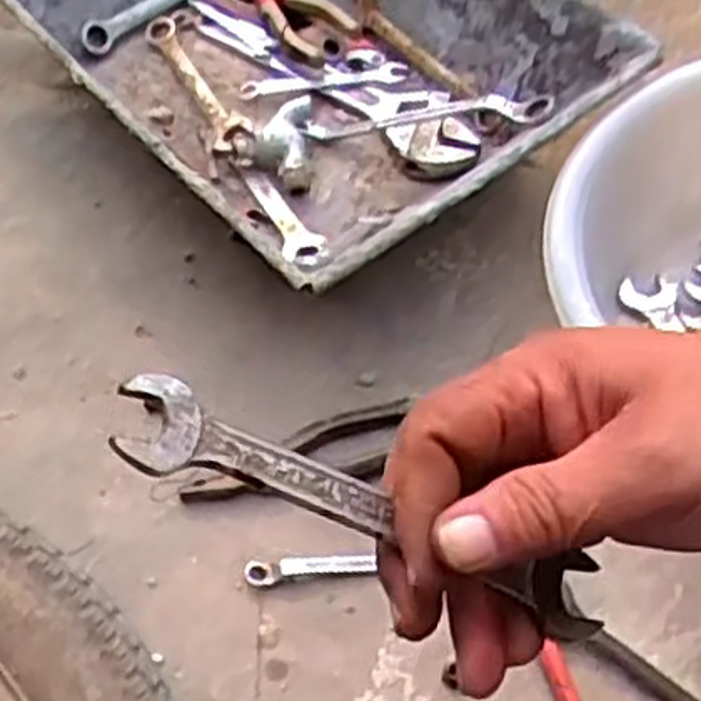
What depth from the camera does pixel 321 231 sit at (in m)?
0.815

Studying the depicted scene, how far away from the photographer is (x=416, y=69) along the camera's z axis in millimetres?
882

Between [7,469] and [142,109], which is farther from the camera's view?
[142,109]

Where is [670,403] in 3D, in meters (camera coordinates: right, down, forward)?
(0.085, 0.014, 0.285)

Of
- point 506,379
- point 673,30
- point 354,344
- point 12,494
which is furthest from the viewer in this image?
point 673,30

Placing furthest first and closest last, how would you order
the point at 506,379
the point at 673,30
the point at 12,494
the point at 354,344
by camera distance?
the point at 673,30, the point at 354,344, the point at 12,494, the point at 506,379

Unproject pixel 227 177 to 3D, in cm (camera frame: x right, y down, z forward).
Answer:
(-9.7, -13.5, 82.0)

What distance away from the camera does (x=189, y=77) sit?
2.874 ft

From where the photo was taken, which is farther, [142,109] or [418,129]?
[142,109]

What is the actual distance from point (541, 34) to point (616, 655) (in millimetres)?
434

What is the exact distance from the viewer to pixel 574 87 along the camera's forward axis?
29.34 inches

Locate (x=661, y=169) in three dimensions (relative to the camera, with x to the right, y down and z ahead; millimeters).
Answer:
(209, -121, 732)

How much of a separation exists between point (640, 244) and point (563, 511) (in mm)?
509

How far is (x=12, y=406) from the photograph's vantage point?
720mm

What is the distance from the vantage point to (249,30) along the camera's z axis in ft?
2.980

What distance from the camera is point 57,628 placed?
1.721 ft

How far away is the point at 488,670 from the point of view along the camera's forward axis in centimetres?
30.1

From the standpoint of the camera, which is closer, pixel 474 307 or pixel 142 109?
pixel 474 307

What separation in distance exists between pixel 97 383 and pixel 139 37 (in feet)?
1.250

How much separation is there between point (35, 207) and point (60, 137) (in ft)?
0.252

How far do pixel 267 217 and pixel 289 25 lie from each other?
0.206 m

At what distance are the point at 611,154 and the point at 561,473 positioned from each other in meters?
0.459

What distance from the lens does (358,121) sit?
0.821 meters
